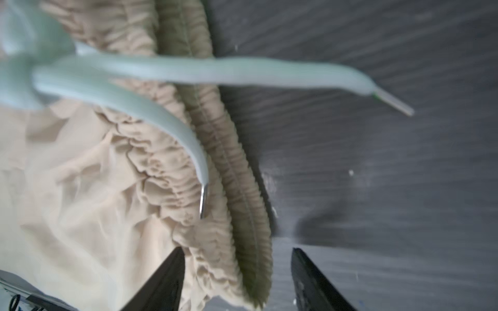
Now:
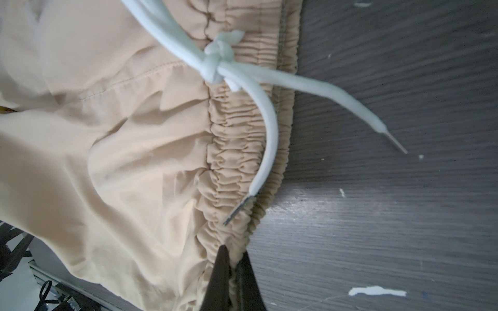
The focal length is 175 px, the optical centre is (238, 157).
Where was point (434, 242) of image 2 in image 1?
[366, 256]
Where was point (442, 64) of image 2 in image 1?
[364, 59]
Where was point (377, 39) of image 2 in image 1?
[287, 23]
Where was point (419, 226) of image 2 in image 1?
[351, 242]
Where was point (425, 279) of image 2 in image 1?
[360, 289]
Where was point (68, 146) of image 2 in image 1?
out of view
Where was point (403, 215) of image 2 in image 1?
[335, 232]
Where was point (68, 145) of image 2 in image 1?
out of view
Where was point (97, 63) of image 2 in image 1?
out of view
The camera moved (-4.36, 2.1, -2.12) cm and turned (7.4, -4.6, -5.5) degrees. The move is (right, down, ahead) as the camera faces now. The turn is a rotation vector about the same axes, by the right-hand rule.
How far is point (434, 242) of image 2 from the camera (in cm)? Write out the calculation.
Same point in image 1: (366, 256)
Lens distortion: small, but non-square pixels can throw off triangulation
Depth: about 10.0 cm
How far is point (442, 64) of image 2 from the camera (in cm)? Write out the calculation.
Same point in image 1: (364, 59)
Lens distortion: small, but non-square pixels can throw off triangulation
Depth: about 8.1 cm
